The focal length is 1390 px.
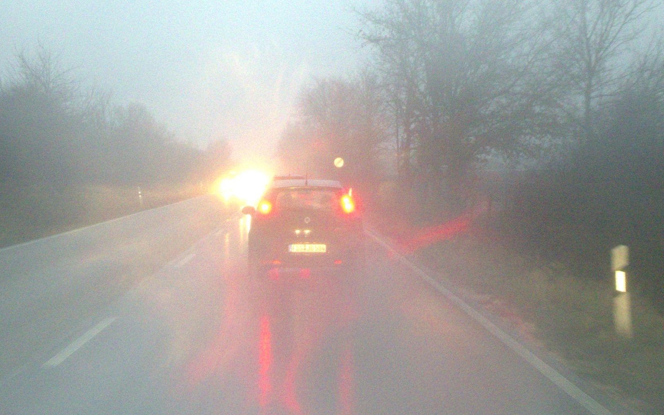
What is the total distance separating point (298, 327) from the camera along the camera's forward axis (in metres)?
18.5

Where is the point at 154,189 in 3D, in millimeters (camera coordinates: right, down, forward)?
(-7906, -778, 62138)

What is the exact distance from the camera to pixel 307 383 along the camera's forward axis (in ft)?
60.9

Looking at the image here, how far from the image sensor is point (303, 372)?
18.6 meters

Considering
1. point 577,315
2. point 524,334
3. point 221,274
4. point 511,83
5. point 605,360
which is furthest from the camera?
point 511,83

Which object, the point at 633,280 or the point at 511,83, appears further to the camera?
the point at 511,83

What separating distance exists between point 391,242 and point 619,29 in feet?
54.3

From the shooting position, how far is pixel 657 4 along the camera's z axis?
33.2m

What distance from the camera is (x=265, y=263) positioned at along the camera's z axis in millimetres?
18411

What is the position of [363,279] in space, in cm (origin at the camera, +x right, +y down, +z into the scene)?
(42, 96, 1870)

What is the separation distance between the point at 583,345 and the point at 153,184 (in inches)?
1999

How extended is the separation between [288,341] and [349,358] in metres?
0.85

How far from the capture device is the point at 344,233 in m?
18.7

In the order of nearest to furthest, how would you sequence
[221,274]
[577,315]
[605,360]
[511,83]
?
[605,360] → [577,315] → [221,274] → [511,83]

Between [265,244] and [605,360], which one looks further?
[265,244]

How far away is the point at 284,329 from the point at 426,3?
3191 cm

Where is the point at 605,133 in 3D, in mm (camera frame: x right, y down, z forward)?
(5361, -1439, 27405)

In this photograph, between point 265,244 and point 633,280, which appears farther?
point 265,244

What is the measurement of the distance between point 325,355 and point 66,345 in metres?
6.66

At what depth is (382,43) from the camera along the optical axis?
48663mm

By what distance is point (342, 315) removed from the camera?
18648 mm

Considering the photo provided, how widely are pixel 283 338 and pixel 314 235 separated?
1.42 metres

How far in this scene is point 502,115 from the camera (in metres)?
44.7
